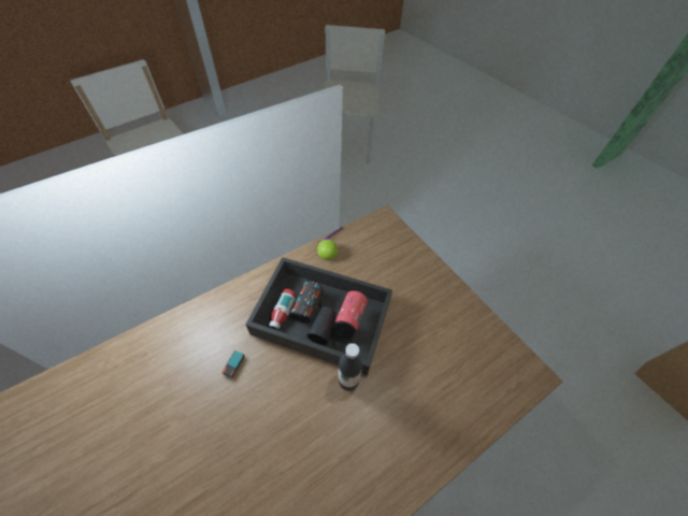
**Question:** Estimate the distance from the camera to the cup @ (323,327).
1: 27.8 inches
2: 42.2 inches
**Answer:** 2

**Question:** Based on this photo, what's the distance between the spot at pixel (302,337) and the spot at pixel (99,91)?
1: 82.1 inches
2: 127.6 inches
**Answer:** 1

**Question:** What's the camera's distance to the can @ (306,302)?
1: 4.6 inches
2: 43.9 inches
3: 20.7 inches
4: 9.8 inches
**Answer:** 2

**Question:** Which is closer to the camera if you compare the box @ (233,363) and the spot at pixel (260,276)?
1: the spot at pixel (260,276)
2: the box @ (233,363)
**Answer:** 2

